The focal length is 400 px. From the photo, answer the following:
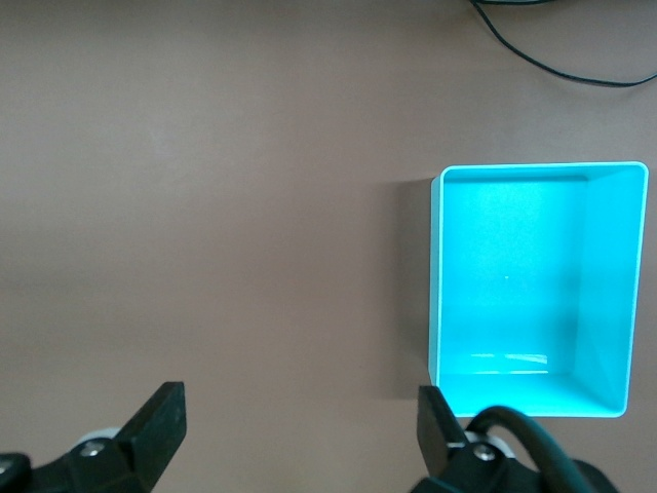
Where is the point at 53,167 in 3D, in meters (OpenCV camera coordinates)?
(-0.416, -0.120, 0.590)

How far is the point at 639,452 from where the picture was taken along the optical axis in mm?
607

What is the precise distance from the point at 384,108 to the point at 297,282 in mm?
281

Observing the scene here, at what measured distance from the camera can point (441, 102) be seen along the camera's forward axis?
551 millimetres

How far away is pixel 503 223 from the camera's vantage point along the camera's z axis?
56.6 cm

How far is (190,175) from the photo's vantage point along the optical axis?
1.909 ft

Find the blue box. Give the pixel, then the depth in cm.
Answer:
[606, 298], 52.5 cm

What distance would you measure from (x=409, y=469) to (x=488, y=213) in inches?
16.58

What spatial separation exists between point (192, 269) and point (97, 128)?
249 millimetres

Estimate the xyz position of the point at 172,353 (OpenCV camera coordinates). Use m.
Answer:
(-0.249, 0.166, 0.622)

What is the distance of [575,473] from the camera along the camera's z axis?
0.092 meters

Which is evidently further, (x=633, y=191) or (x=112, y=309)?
(x=112, y=309)

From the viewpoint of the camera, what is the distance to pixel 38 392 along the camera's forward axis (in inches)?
25.30

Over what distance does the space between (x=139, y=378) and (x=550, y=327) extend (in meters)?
0.640

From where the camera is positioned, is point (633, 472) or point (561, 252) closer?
point (561, 252)

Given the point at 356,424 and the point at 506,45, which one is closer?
the point at 506,45

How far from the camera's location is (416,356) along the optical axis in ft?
1.979

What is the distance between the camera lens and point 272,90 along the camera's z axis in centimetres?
56.0
